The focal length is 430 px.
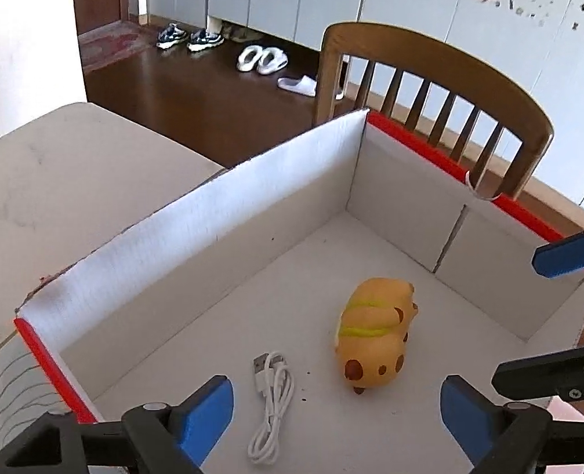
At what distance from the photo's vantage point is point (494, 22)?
1.400 metres

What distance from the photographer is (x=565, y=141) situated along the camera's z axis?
1468 millimetres

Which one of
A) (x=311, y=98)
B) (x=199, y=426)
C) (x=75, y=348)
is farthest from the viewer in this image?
(x=311, y=98)

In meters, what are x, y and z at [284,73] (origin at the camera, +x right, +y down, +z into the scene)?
(-0.052, -0.848, 2.142)

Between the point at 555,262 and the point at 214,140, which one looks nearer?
the point at 555,262

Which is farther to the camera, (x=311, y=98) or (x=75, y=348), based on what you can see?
(x=311, y=98)

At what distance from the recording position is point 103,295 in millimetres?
206

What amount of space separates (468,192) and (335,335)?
0.432ft

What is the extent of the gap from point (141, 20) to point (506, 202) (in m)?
3.010

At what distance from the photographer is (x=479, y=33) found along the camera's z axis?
1464 millimetres

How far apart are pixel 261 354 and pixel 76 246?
0.181 metres

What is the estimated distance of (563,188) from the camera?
157.9 centimetres

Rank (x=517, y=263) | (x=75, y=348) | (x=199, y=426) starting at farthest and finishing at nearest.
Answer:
(x=517, y=263)
(x=75, y=348)
(x=199, y=426)

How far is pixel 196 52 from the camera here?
232.8 cm

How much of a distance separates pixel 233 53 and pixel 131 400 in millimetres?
2410

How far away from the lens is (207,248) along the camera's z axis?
258 mm

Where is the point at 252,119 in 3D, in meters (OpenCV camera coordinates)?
(-0.178, -0.515, 1.850)

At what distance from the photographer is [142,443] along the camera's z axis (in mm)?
75

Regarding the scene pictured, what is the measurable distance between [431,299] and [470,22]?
1578 millimetres

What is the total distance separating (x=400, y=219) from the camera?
0.329 metres

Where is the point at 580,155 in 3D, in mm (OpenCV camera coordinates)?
(1147, -363, 1450)

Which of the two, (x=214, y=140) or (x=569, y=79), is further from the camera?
(x=214, y=140)

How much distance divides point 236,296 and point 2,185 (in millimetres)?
286
